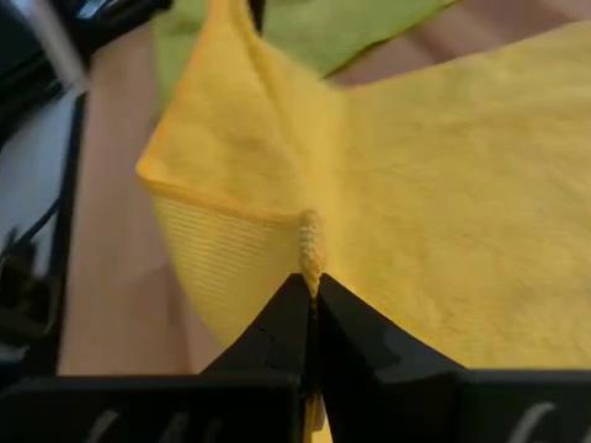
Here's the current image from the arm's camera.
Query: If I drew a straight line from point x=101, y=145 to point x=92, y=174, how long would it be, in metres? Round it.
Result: About 0.04m
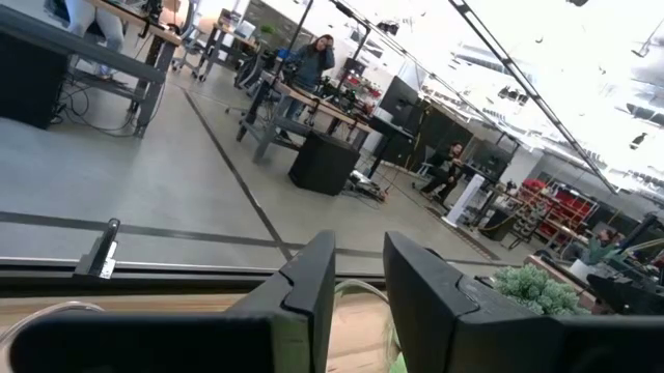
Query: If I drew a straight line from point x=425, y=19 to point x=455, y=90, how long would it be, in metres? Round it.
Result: About 1.04m
